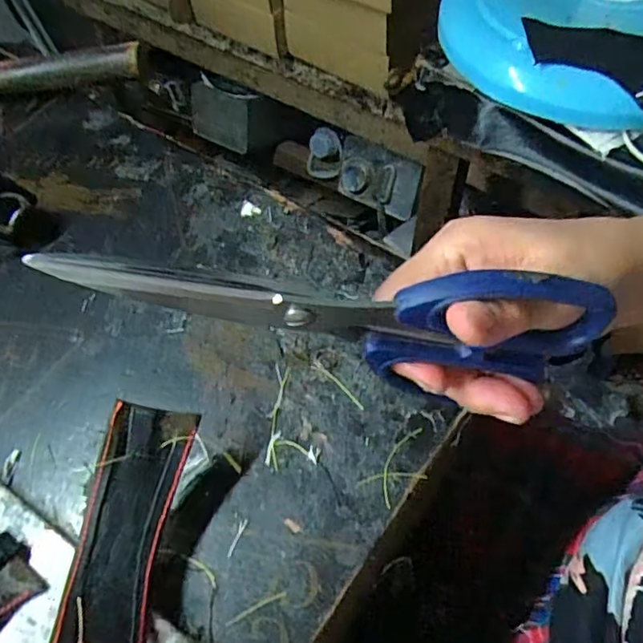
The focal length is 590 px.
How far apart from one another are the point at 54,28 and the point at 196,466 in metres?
1.944

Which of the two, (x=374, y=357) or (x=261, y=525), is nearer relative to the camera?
(x=374, y=357)

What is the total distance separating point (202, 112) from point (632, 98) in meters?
0.925

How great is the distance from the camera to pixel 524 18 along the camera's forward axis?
539mm

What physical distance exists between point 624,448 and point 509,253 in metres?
0.320

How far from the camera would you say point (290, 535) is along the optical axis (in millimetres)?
260

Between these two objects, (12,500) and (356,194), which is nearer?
(12,500)

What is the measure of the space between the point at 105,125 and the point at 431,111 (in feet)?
1.159

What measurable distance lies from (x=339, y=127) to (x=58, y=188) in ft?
2.266

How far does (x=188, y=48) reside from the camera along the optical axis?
115.9 cm

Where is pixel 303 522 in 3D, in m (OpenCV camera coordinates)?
(-0.008, 0.090, 0.263)

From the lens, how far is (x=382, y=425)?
0.286 metres

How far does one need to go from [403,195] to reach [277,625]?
838 millimetres

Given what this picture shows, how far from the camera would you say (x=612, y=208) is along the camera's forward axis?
0.546 m

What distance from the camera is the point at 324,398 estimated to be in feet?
0.978

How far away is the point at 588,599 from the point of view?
288mm

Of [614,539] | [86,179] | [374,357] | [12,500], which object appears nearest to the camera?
[374,357]

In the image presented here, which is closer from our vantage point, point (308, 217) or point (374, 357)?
point (374, 357)

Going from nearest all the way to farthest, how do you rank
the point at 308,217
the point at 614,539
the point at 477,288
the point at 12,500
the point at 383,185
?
the point at 477,288 → the point at 12,500 → the point at 614,539 → the point at 308,217 → the point at 383,185

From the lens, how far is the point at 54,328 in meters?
0.335

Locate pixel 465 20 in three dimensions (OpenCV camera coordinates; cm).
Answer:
(14.2, -29.7, 57.9)

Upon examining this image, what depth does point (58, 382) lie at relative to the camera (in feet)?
1.036

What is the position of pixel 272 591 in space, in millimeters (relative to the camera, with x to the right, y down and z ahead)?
(-21, 114, 247)
